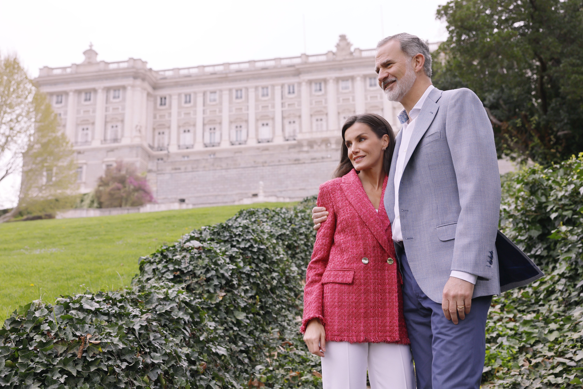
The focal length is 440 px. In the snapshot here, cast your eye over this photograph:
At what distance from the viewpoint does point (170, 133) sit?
173ft

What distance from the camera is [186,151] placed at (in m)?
52.0

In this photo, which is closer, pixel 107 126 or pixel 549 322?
pixel 549 322

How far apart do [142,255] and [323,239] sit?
18.1ft

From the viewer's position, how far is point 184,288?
319 cm

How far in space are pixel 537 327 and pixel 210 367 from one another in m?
2.94

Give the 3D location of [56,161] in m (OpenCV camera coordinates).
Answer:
(-10.55, -1.47, 19.80)

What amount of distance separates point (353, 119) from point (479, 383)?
1.33m

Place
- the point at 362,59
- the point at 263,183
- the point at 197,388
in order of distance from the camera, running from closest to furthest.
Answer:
the point at 197,388, the point at 263,183, the point at 362,59

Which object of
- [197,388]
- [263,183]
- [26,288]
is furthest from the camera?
[263,183]

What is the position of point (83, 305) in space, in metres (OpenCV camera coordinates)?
(-1.06, 0.57, 2.26)

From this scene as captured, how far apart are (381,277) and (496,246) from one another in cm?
51

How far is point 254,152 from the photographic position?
5053cm

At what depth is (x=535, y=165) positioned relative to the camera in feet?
17.8

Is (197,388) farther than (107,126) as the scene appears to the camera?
No

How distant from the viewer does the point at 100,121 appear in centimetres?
5100

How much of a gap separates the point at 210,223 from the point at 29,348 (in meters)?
10.9

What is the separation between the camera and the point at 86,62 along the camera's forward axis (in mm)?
52688

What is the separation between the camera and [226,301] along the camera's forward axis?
11.6 feet

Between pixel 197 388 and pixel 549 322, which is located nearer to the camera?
pixel 197 388

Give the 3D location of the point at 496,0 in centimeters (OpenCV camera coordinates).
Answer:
(613, -580, 1324)

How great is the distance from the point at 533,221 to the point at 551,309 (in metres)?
1.00

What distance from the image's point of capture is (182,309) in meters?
2.83
